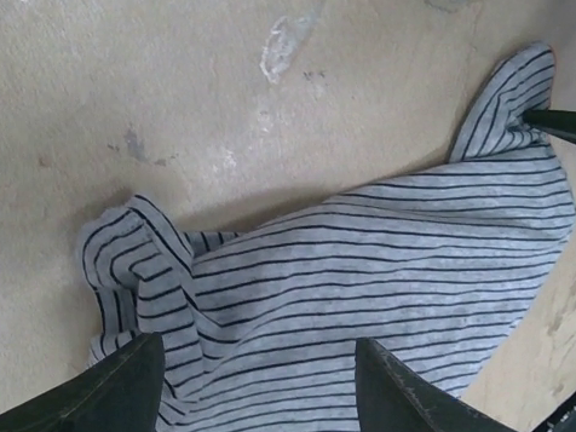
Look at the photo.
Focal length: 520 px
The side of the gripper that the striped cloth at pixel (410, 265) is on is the right.
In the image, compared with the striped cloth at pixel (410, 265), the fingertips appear lower.
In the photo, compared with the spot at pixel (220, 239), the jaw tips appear lower.
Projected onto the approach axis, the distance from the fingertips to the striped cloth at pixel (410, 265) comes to 0.066 m.
